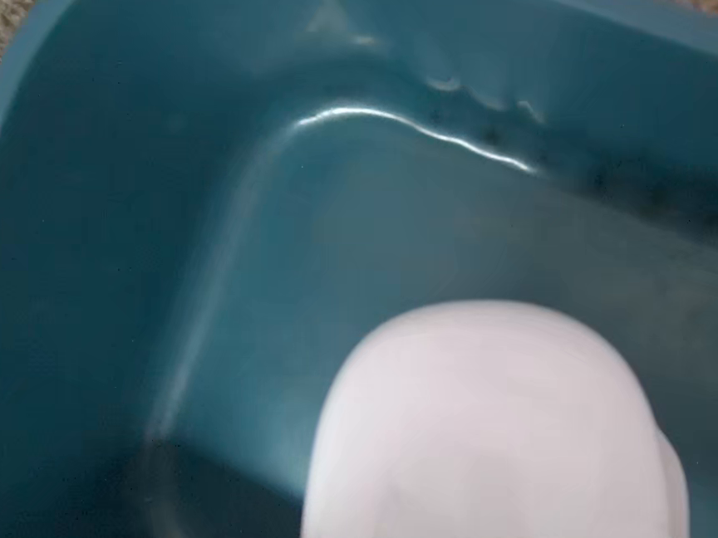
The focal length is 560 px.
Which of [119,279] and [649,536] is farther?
[119,279]

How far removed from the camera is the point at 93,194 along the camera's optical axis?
0.13m

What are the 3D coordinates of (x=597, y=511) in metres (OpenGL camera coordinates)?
(0.035, -0.033, -0.076)

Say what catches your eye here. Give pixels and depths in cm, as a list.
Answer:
- pale mouse (475, 441): 8.0 cm

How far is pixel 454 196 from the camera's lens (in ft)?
0.49

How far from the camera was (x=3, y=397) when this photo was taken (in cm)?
13.1

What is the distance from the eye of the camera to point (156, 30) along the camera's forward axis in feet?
0.41

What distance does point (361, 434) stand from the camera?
8.6cm

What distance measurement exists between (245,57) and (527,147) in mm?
73

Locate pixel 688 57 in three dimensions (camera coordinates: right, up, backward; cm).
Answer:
(5.4, 3.3, -8.3)

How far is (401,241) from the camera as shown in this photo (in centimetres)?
15.5

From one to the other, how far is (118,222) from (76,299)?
0.02 meters

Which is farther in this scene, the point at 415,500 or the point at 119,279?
the point at 119,279

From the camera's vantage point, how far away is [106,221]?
0.446 ft

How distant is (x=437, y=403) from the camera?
83 millimetres

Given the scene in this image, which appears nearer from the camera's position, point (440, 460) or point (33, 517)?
point (440, 460)

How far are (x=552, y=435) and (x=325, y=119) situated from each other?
109 mm

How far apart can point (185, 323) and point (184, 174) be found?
4.0 cm
